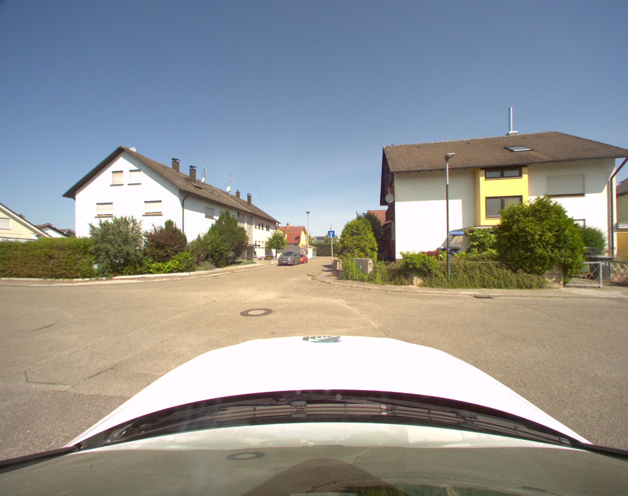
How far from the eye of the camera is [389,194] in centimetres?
1864

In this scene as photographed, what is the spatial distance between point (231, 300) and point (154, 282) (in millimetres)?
8339

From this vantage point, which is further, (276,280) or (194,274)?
(194,274)

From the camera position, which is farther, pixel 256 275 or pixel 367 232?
pixel 367 232

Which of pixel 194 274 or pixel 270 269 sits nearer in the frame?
pixel 194 274

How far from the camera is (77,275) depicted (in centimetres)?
1290

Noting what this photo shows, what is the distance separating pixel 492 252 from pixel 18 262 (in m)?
26.0

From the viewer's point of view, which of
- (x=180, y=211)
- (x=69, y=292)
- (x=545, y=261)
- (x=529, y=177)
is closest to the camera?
(x=545, y=261)

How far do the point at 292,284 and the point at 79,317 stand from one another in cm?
716

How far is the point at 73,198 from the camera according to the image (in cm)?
2096

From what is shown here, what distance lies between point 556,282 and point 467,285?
3193mm

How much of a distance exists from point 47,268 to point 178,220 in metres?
7.88

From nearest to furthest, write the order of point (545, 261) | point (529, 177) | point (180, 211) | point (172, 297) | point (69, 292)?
point (172, 297) < point (545, 261) < point (69, 292) < point (529, 177) < point (180, 211)

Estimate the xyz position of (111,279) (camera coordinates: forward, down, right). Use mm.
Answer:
(13621, 1872, -11980)

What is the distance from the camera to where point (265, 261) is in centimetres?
3263

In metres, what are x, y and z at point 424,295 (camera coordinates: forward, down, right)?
(8.00, 1.64, 3.63)

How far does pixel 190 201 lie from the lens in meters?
20.5

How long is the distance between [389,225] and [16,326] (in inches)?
711

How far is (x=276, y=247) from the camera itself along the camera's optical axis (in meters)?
36.5

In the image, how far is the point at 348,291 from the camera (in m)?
8.71

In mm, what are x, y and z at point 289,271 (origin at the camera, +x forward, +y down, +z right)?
(20069, 2057, -2489)

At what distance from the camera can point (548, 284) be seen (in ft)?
29.2

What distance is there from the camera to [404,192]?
656 inches
